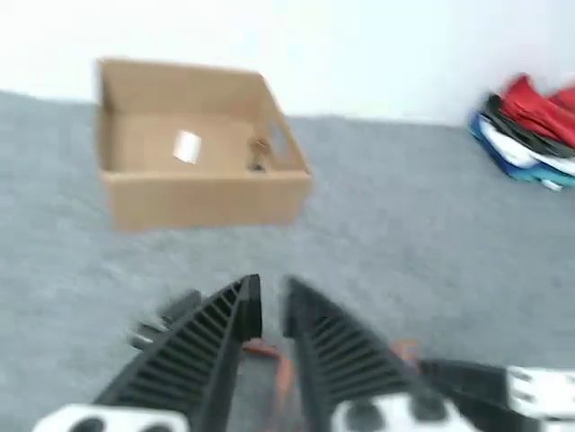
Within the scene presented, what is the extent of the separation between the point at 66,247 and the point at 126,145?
14.5cm

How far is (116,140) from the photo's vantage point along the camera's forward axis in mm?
447

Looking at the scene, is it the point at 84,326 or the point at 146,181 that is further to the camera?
the point at 146,181

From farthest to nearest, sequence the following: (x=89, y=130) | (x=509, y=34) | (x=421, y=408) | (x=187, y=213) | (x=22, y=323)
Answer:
(x=509, y=34) > (x=89, y=130) > (x=187, y=213) > (x=22, y=323) > (x=421, y=408)

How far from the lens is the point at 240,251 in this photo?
0.397 metres

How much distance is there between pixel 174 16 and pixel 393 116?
36.7 cm

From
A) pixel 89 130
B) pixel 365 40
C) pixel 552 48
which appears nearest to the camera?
pixel 89 130

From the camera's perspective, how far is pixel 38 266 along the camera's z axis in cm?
33.0

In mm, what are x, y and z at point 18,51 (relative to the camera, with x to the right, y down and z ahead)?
(-282, -173, 426)

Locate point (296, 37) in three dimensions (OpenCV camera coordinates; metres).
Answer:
(0.013, -0.225, 0.511)

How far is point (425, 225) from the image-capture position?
1.649 ft

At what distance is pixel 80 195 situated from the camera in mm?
389

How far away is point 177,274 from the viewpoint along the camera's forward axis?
361 mm

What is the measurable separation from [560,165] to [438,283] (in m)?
0.341

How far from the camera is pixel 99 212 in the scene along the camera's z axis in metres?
0.381

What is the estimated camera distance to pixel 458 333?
404 millimetres

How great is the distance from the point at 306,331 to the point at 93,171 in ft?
1.239

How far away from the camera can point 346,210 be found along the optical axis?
0.481 m

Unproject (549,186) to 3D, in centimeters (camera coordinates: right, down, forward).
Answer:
(41.9, -4.7, 64.8)

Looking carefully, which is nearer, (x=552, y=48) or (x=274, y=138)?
(x=274, y=138)

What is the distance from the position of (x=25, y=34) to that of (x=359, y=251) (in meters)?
0.417

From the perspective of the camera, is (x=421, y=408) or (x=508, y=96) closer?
(x=421, y=408)

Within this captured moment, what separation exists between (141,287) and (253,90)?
11.40 inches
